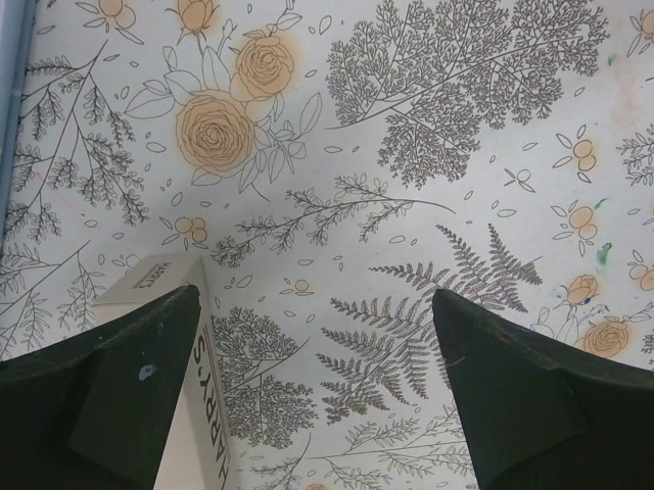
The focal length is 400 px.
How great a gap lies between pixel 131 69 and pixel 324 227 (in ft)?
0.398

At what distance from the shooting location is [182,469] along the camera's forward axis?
19.8cm

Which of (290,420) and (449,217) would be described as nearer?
(449,217)

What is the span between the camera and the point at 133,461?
0.098 metres

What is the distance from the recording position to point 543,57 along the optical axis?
0.189 m

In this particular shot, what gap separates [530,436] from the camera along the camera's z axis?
82 millimetres

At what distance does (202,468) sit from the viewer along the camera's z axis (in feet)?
0.661

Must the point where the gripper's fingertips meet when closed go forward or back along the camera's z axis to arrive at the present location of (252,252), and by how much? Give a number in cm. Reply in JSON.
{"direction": "forward", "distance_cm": 7.1}

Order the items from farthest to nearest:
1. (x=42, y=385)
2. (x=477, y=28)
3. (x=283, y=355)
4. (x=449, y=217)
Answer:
(x=283, y=355), (x=449, y=217), (x=477, y=28), (x=42, y=385)

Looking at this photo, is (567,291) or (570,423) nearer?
(570,423)

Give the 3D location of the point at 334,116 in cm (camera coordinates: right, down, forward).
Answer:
(0.8, -6.5, 19.7)

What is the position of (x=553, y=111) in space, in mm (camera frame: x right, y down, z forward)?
(116, -68, 197)

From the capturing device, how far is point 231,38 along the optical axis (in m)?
0.185

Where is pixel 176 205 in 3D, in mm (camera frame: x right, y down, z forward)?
(-75, -23, 211)

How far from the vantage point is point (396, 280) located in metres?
0.226

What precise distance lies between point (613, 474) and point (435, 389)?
196mm

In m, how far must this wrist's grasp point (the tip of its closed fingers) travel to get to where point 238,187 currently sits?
0.087

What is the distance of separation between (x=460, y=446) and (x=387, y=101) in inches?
8.84

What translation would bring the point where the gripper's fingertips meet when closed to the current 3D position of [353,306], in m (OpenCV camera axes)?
(0.021, 0.015, 0.082)

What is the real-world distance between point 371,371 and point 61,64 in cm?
23.2

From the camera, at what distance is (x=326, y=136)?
0.657 feet

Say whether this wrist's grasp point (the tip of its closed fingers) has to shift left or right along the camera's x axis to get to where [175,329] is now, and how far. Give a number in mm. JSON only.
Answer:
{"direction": "left", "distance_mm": 44}

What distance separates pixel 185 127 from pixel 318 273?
0.337 feet

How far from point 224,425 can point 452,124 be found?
0.213 meters

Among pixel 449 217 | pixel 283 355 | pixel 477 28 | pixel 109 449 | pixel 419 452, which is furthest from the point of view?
pixel 419 452

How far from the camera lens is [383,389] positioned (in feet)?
0.821
